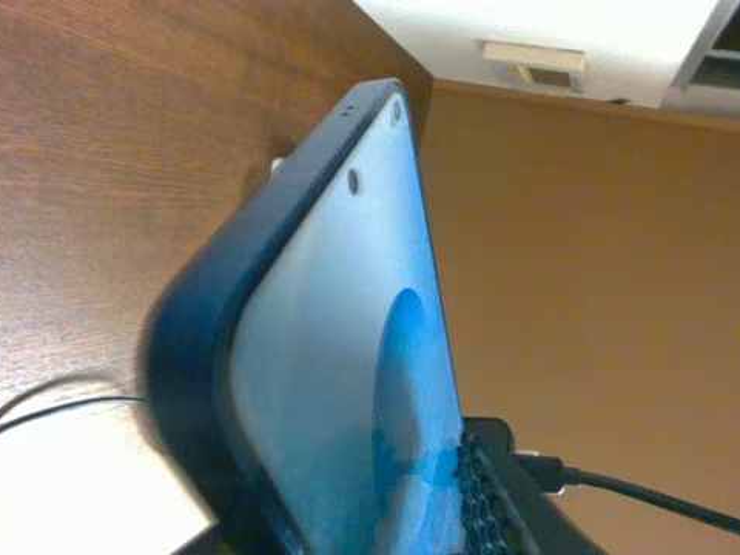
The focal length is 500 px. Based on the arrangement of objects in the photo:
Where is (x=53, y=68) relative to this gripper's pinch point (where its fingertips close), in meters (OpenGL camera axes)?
(-0.198, 0.161, -0.223)

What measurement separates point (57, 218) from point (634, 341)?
0.741m

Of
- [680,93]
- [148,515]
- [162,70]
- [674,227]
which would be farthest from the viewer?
[674,227]

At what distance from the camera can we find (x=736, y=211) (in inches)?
26.56

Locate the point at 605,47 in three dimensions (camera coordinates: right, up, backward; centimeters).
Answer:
(26.3, 25.8, -53.7)

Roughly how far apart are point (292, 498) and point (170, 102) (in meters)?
0.398

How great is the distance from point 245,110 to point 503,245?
50.0cm

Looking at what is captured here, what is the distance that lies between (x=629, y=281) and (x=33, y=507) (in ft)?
2.476

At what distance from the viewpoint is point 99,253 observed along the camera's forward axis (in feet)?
1.242

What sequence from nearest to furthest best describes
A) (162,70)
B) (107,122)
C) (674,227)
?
1. (107,122)
2. (162,70)
3. (674,227)

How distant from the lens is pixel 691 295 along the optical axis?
0.702 m

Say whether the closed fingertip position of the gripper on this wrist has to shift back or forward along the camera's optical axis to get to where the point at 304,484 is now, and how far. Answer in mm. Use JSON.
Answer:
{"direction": "back", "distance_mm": 24}

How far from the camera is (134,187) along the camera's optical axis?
39.1 centimetres

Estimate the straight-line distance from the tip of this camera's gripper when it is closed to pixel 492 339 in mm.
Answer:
781

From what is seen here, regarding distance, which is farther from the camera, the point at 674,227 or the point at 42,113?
the point at 674,227

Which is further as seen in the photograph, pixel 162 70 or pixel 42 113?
pixel 162 70

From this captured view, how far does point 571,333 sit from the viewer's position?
0.782 m

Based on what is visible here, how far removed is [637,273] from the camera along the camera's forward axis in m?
0.734

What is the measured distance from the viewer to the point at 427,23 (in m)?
0.602

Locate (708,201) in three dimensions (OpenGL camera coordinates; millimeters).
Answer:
(494, 112, -690)

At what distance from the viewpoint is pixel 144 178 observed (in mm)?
396

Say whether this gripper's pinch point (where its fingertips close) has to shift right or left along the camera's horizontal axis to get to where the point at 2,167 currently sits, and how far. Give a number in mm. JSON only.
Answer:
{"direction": "left", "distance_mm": 220}

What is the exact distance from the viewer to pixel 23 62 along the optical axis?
30.3 cm

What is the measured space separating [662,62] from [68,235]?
0.604 metres

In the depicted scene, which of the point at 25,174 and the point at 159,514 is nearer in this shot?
the point at 25,174

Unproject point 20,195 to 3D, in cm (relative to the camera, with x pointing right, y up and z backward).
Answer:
(-21.2, 5.0, -32.1)

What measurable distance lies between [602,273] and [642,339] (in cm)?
11.7
